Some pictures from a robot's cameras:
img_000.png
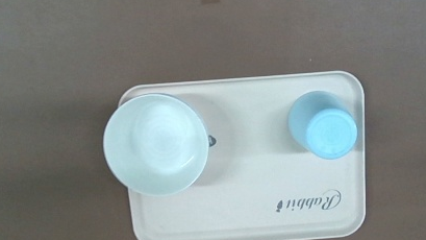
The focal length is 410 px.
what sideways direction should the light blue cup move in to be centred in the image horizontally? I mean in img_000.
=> left
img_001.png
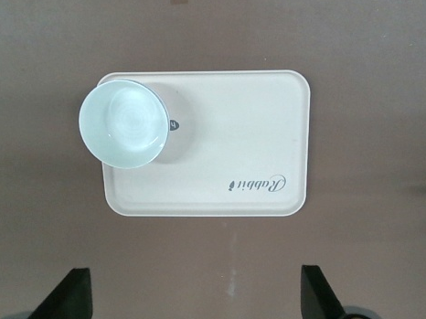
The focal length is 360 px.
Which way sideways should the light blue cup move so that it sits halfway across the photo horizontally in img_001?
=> right
